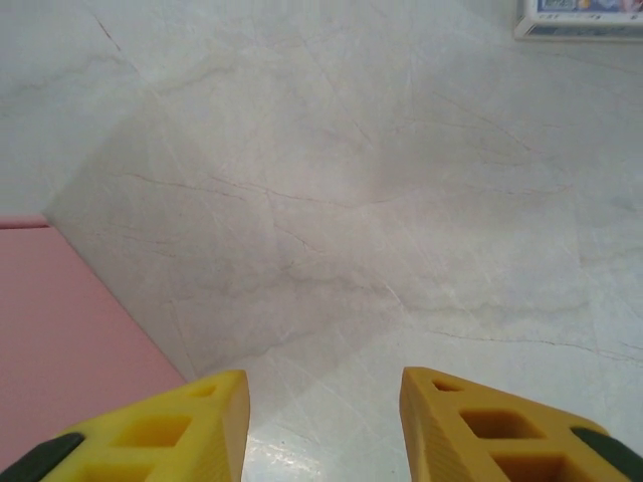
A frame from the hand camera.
In this image, the depth of the spot at (607, 224) is roughly 8 inches.
The range from the camera to the spot at (305, 445) is 8 inches.
Comparing the spot at (367, 212) and the spot at (190, 402), the smaller distance from the camera belongs to the spot at (190, 402).
